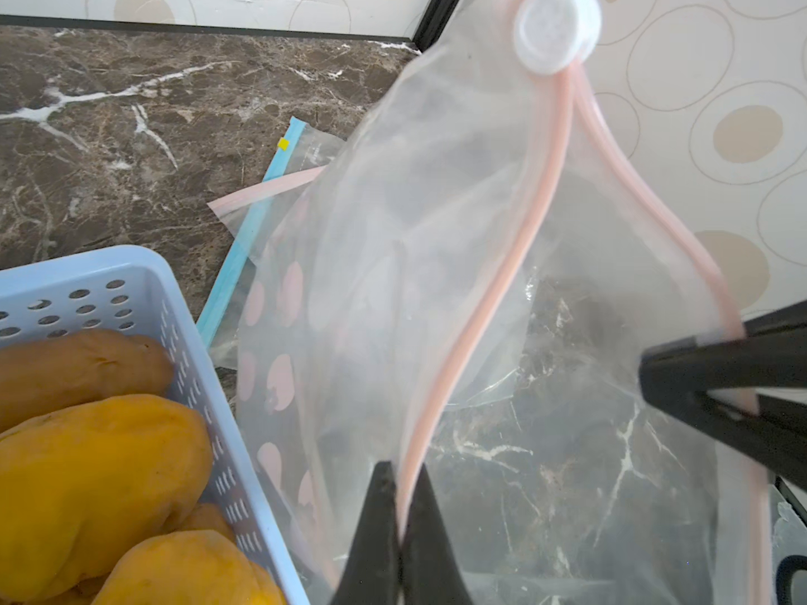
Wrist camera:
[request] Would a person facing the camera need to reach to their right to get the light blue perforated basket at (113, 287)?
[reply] yes
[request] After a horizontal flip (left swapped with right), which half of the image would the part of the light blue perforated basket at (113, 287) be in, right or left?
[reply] right
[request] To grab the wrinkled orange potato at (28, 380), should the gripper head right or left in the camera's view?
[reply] left
